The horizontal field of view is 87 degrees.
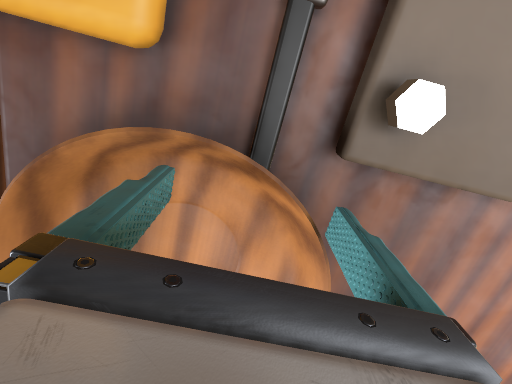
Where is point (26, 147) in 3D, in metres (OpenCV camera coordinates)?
(-0.200, -0.039, 0.235)

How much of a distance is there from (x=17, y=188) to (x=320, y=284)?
22.5 centimetres

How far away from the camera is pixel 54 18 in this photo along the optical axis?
17.7 centimetres

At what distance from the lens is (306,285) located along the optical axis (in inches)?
9.16

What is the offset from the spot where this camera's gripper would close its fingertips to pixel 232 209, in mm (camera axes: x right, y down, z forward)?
(-19, 8, 55)

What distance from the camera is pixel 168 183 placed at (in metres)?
0.167

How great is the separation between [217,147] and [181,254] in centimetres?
14.1

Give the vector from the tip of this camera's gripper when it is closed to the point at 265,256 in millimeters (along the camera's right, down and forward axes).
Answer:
(11, 53, 70)

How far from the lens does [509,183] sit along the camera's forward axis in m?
0.220

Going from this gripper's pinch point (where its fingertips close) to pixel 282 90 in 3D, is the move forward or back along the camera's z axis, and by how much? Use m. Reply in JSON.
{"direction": "forward", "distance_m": 0.022}

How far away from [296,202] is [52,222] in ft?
0.667

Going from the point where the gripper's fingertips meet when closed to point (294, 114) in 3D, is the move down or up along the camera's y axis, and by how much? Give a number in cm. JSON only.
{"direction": "up", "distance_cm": 7.2}

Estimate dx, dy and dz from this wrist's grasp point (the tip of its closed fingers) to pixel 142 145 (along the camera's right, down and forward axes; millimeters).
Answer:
(-79, -41, 7)

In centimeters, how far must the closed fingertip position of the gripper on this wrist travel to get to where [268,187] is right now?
1.9

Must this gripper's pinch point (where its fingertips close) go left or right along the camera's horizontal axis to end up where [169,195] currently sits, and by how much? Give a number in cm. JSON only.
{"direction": "left", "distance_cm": 5.5}

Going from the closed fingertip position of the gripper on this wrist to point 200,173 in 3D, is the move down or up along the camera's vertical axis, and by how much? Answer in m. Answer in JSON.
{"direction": "up", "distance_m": 0.023}

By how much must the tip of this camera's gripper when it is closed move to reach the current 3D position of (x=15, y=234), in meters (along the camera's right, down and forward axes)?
(-0.180, 0.025, 0.019)

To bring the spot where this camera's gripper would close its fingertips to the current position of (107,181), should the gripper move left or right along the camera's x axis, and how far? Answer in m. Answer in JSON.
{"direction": "left", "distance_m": 0.121}

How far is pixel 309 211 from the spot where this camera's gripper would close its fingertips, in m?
0.089

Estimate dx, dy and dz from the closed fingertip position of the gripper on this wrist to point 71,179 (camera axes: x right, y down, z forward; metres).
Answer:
(-0.141, -0.017, 0.023)
